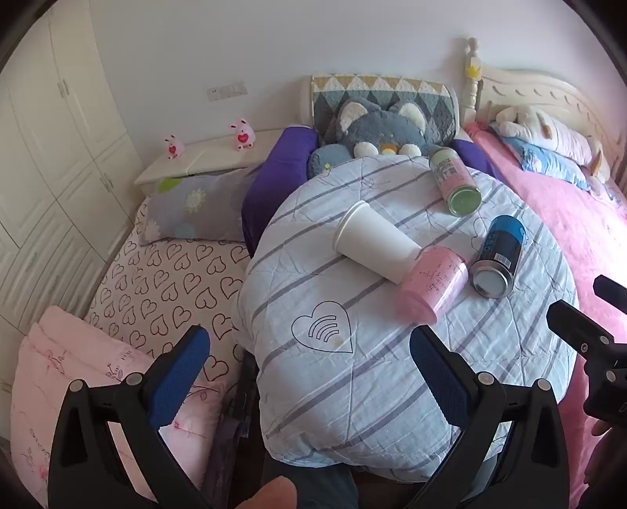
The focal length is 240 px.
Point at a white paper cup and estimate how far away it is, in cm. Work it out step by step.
Location: (364, 237)
Edges: (361, 264), (391, 224)
Size in the image = √((391 − 361)² + (264 − 224)²) = 50 px
Actual size ≈ 5.8 cm
Depth = focal length × actual size / size in the image = 240 × 5.8 / 50 = 27.8 cm
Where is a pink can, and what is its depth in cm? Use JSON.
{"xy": [438, 276], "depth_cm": 21.1}
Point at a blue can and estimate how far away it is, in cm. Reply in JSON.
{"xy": [493, 273], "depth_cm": 21.7}
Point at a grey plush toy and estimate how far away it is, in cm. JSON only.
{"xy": [368, 129], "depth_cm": 81.9}
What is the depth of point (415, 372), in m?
0.21
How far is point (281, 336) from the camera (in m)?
0.25
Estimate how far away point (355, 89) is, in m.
0.84
